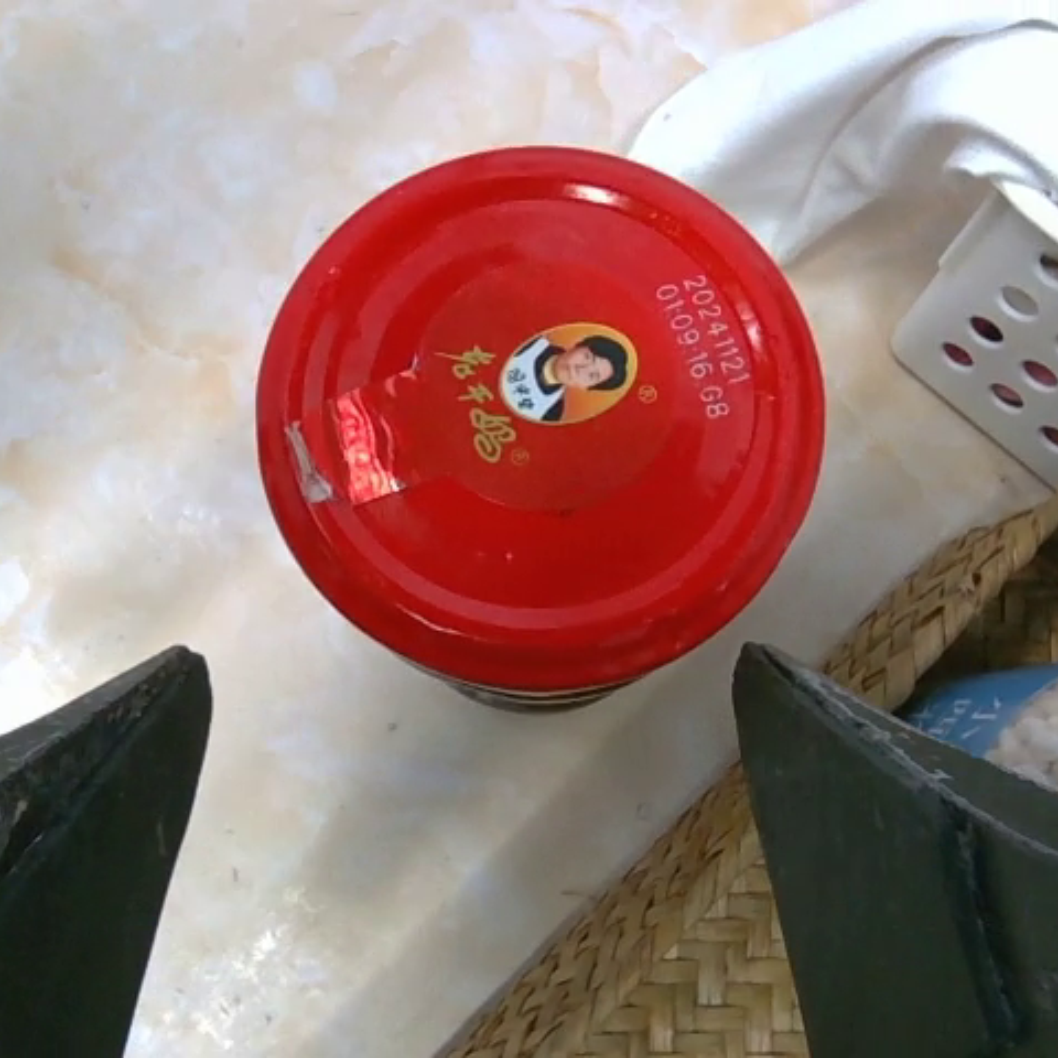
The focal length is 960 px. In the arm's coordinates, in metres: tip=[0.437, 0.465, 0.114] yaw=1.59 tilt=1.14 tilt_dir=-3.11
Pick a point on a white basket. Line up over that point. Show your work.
White basket: at (1023, 336)
Spot straight below the gripper: (471, 666)
Gap right in the picture ≈ 0.115 m
Gap up in the picture ≈ 0.075 m
Picture right, in the arm's axes = (cos(yaw), sin(yaw)) = (cos(1.59), sin(1.59)) = (-0.019, 1.000)
Picture up, in the arm's axes = (-sin(yaw), cos(yaw)) = (-1.000, -0.019)
Move = gap right · picture right + gap up · picture up = 0.115 · (-0.019, 1.000) + 0.075 · (-1.000, -0.019) = (-0.077, 0.114) m
New position = tip + move = (0.437, 0.465) + (-0.077, 0.114) = (0.360, 0.579) m
Distance to move = √((-0.077)² + 0.114²) = 0.138 m
Already lined up (within 0.02 m)? 0.138 ≥ 0.02, so no
